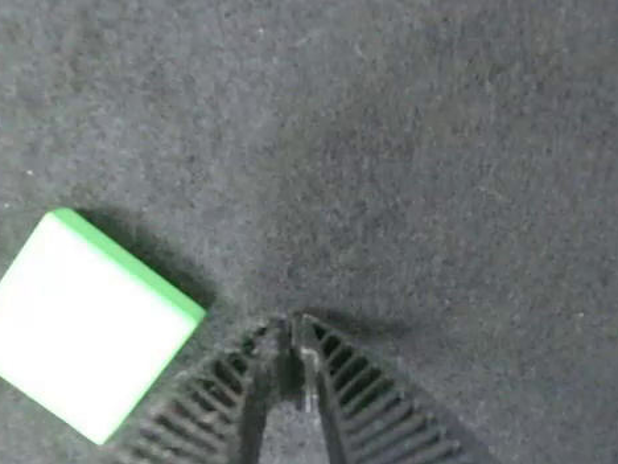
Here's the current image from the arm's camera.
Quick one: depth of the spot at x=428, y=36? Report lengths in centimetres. I'd say 11.2 centimetres.
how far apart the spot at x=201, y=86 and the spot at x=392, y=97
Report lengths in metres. ~0.037 metres
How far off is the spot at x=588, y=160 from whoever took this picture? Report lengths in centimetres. The depth is 11.3 centimetres.
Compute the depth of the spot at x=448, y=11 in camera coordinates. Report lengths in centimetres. The camera is 11.1 centimetres from the spot at x=448, y=11.
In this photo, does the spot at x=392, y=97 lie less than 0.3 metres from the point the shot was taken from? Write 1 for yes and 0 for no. 1
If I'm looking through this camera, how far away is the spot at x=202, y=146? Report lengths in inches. Depth: 4.7 inches.
